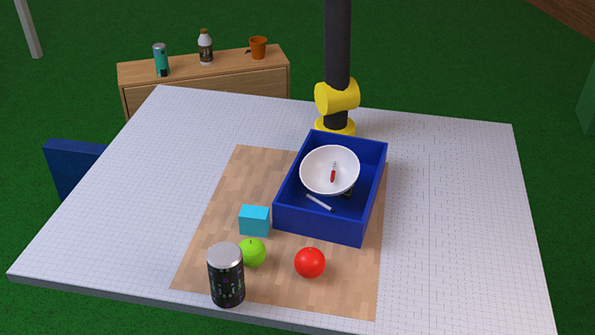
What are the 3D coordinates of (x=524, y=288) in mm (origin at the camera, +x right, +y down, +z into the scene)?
(454, 241, 1061)

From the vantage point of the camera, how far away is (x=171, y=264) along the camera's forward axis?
109.9 cm

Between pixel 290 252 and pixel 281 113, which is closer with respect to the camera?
pixel 290 252

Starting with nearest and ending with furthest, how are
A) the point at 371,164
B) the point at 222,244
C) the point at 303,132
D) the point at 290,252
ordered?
the point at 222,244 < the point at 290,252 < the point at 371,164 < the point at 303,132

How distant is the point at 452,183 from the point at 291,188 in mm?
401

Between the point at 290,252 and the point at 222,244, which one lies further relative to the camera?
the point at 290,252

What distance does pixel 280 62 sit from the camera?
2.322 m

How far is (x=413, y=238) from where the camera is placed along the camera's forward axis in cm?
116.4

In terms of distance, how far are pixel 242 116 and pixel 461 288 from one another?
78.6 cm

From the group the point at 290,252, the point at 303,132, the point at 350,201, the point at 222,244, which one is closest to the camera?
the point at 222,244

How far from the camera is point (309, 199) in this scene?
4.125ft

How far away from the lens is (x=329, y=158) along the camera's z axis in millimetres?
1268

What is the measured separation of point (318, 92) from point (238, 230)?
441mm

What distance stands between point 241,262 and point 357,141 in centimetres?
50.9

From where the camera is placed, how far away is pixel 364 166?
1.358 m

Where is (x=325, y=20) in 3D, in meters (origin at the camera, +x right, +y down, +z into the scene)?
(0.068, -0.354, 1.279)

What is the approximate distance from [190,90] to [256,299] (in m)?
0.838

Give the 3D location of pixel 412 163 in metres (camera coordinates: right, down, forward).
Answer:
(0.297, -0.011, 1.377)

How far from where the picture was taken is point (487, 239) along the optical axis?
1165mm

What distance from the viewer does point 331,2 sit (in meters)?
1.243

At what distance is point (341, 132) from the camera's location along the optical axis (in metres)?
1.421

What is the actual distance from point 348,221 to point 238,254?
0.847 ft
